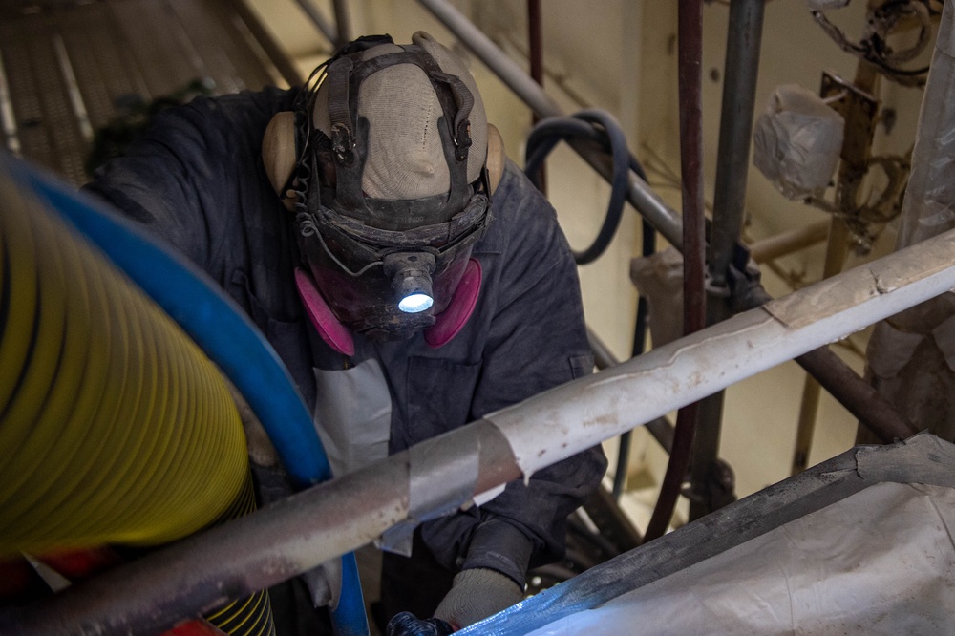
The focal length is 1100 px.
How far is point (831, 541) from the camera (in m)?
1.036
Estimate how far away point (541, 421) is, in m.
0.956
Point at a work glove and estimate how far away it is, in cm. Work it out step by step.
Position in the image: (477, 597)
Endpoints: (435, 613), (515, 583)
Span in the image = √((515 − 435)² + (613 − 583)²) = 85 px
Real span ≈ 10.0 cm
Distance = focal length × real span / span in the image = 1100 × 10.0 / 85 = 129.4 cm
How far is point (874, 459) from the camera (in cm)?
110.7
